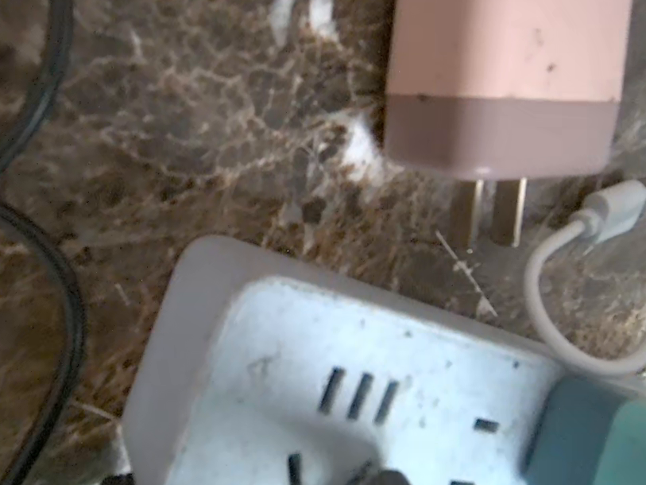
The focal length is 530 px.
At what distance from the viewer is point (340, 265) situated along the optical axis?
120 millimetres

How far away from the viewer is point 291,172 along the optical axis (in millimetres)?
106

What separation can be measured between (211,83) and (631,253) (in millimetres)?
148

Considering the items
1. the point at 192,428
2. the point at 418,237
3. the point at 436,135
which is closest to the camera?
the point at 192,428

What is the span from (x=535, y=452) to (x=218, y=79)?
9.7cm

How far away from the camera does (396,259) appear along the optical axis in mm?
128

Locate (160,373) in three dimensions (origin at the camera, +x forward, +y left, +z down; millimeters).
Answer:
(86, 27, 20)

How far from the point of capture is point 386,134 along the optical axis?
110 mm

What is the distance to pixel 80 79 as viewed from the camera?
0.080 m

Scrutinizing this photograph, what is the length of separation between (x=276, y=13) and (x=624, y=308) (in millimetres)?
150

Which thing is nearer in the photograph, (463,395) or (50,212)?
(50,212)

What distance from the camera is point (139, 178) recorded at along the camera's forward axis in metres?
0.089

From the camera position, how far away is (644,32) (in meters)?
0.156

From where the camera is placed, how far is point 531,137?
100 mm

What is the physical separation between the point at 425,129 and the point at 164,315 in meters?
0.057

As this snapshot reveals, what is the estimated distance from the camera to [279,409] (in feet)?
0.277

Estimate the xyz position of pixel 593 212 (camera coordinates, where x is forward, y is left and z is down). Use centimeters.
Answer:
(15.4, -7.1, -0.8)

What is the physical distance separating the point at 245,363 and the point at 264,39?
0.054 m

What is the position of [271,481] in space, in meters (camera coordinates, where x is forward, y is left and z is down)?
(0.086, 0.009, 0.035)

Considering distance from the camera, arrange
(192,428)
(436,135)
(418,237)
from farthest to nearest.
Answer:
(418,237) → (436,135) → (192,428)

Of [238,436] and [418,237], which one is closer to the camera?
[238,436]

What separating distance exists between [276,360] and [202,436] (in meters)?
0.015
